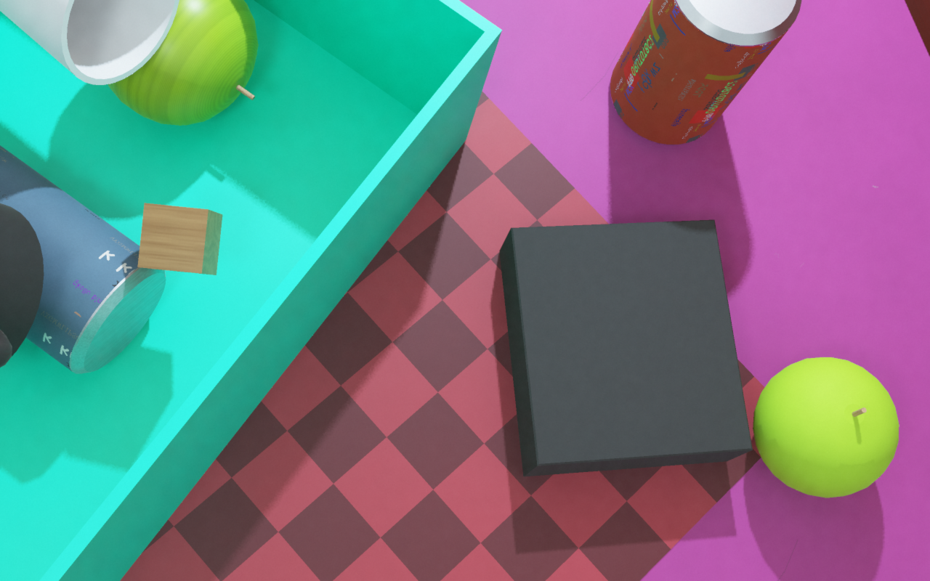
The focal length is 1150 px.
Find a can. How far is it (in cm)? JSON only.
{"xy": [693, 62], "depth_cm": 56.9}
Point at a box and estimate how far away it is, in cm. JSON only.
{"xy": [621, 347], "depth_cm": 57.7}
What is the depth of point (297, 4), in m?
0.617
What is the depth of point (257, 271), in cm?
59.9
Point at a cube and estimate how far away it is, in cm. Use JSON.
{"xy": [180, 239], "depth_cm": 51.3}
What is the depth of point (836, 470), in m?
0.554
